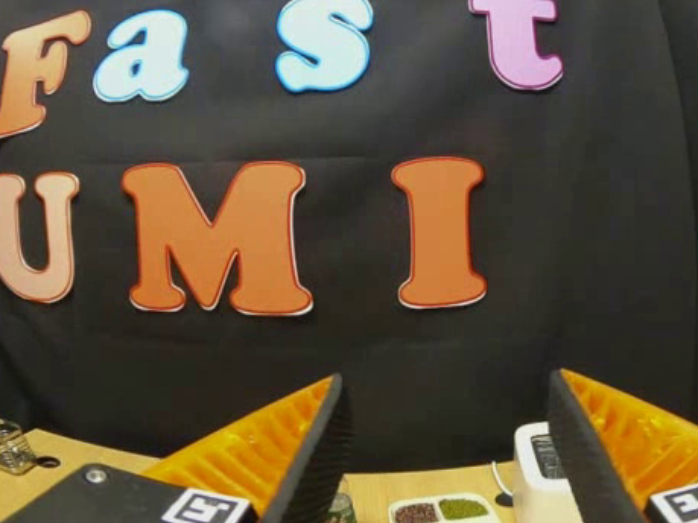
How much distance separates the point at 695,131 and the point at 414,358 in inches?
32.15

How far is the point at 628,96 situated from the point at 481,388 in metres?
0.76

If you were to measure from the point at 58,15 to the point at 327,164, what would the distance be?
2.848ft

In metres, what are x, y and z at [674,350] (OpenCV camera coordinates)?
(0.678, 0.257, 0.876)

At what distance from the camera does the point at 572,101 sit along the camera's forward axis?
34.71 inches

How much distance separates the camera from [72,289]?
94.9 cm

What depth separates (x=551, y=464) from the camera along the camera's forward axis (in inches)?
21.84

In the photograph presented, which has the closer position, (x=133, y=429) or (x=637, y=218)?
(x=637, y=218)

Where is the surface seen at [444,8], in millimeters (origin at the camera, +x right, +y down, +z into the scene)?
(185, -594, 875)

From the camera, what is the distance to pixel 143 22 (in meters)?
0.92

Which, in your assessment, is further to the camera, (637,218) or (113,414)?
(113,414)

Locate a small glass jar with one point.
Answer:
[2, 444]

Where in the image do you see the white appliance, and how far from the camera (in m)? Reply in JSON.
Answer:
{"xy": [549, 508], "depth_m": 0.498}

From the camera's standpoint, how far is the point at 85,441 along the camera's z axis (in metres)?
0.98

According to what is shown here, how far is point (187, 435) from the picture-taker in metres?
0.98

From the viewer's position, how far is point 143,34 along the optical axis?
0.92m

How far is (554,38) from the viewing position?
87.6cm

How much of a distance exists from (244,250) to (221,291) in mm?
103
